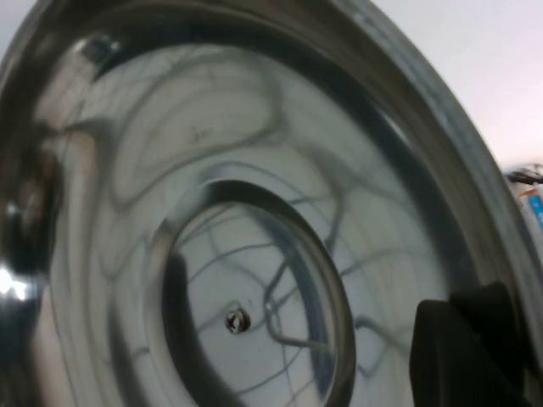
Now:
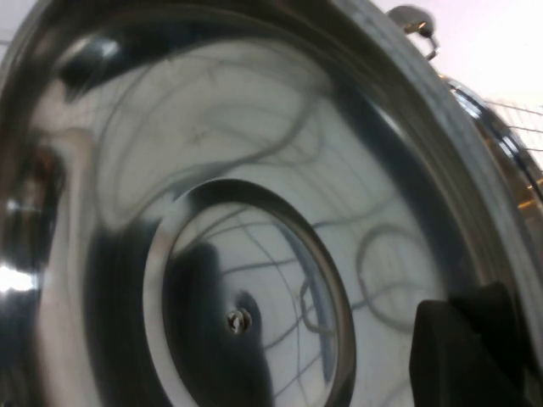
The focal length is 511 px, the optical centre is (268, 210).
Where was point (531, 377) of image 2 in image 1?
on the gripper
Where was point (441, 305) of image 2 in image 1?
on the gripper
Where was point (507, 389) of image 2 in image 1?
on the gripper
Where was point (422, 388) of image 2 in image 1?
on the gripper
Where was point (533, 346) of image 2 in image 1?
on the gripper
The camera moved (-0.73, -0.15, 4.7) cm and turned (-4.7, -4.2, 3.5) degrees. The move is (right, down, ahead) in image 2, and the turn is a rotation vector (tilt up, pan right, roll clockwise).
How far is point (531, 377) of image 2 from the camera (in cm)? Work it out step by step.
Match in image 1: it moves with the camera, so can't triangulate
Depth ≈ 9.2 cm
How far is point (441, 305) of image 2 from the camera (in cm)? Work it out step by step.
Match in image 1: it moves with the camera, so can't triangulate
Depth ≈ 10.8 cm
